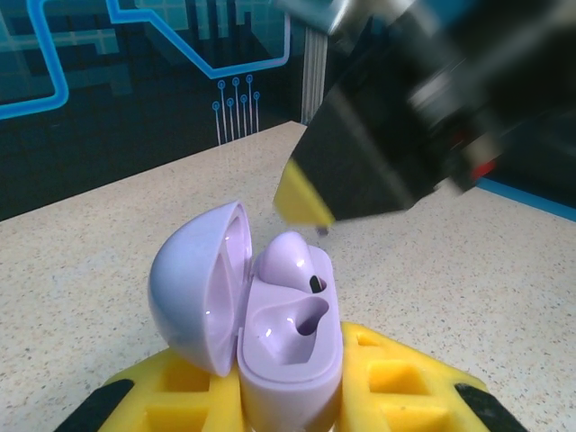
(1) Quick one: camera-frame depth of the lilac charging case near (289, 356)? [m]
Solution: 0.067
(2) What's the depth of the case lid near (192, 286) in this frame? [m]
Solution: 0.058
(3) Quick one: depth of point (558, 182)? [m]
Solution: 0.601
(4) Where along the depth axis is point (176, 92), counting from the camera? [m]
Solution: 0.642
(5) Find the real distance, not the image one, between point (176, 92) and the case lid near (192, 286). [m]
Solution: 0.658
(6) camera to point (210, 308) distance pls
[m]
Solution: 0.063
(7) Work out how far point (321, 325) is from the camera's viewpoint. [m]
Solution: 0.068
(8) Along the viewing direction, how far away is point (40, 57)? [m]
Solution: 0.479
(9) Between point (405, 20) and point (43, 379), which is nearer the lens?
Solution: point (405, 20)
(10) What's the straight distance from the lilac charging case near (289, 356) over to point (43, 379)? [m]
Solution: 0.359
